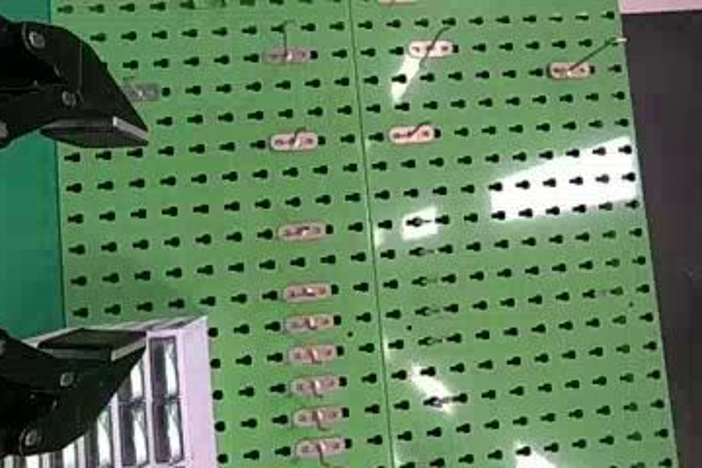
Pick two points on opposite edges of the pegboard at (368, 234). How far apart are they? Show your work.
Actual size: about 98.6 cm
Endpoints: (63, 234), (646, 234)
Size in the image = 646 - 63 = 583 px
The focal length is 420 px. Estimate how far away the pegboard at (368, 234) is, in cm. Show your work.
Depth = focal length * actual size / size in the image = 420 * 98.6 / 583 = 71.0 cm
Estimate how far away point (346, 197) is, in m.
0.71
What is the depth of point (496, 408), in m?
0.69
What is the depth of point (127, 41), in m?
0.69
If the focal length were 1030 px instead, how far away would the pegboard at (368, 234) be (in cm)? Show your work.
Depth = focal length * actual size / size in the image = 1030 * 98.6 / 583 = 174.2 cm
